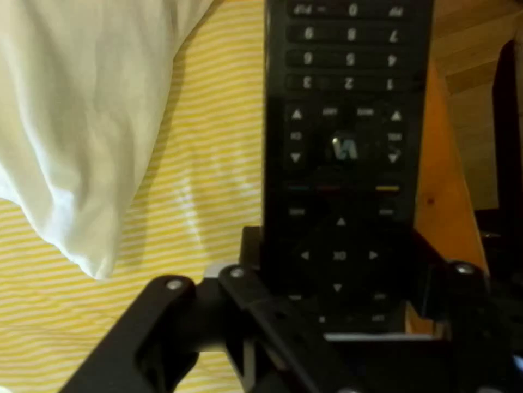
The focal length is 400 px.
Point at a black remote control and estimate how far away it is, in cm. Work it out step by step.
Pixel: (346, 47)
Edges: (265, 162), (418, 165)
Span in the image = sqrt((418 - 265)**2 + (165 - 162)**2) = 153 px
True span ~ 5.2 cm
Depth = focal length * true span / span in the image = 400 * 5.2 / 153 = 13.6 cm
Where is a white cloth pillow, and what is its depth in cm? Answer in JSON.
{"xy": [38, 74], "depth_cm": 27.6}
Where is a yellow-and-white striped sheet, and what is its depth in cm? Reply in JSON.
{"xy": [9, 314], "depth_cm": 39.4}
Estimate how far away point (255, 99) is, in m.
0.387
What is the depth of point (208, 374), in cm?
39.4
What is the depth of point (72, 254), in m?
0.304
